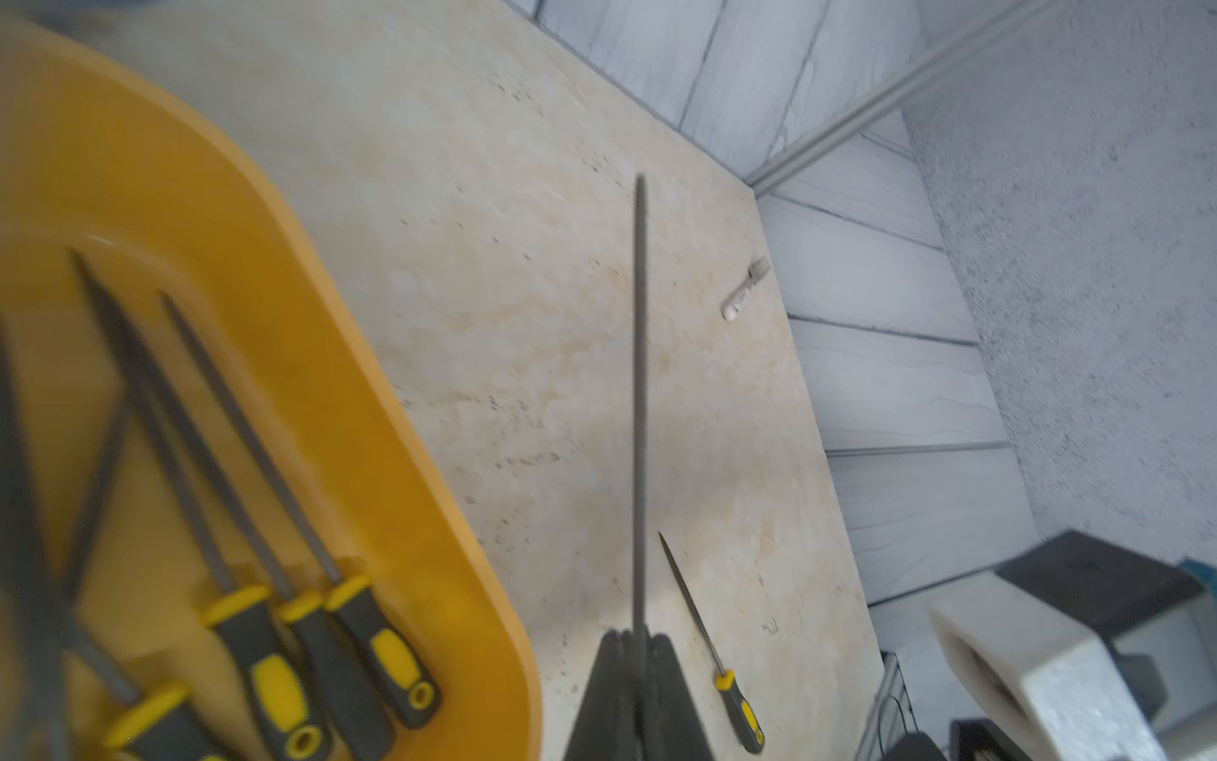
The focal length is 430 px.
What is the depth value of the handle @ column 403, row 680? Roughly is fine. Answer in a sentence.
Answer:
It's roughly 16 centimeters from the lens.
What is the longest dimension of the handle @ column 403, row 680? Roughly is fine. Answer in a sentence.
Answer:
It measures roughly 6 centimeters.
